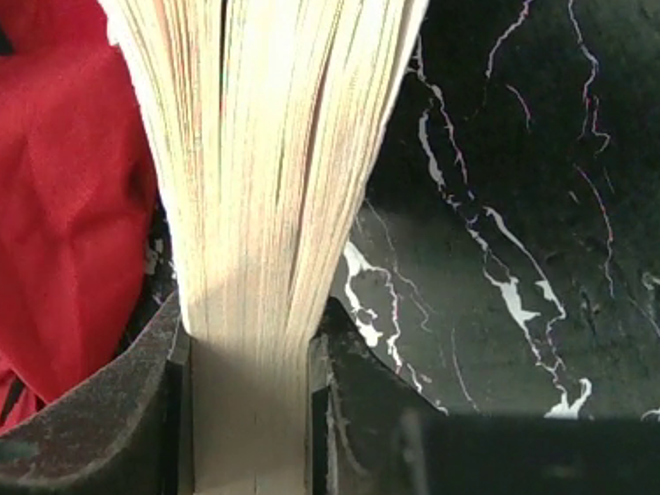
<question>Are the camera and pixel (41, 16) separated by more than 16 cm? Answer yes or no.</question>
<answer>yes</answer>
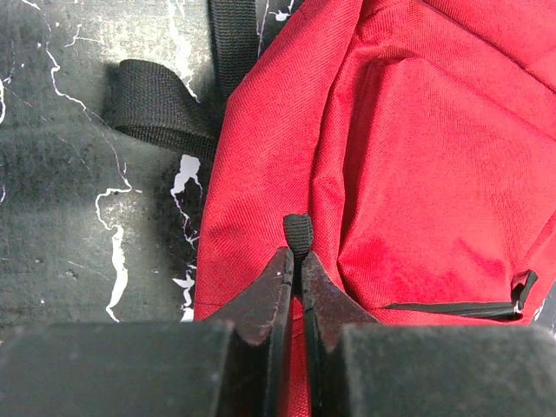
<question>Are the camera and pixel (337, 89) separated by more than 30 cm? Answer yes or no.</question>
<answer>no</answer>
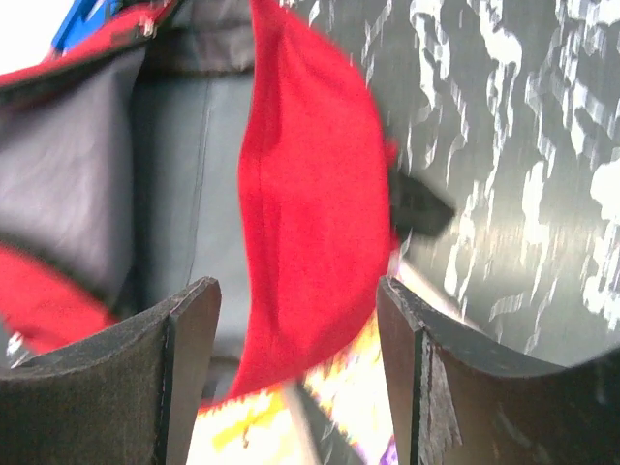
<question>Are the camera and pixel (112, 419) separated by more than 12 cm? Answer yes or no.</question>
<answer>no</answer>
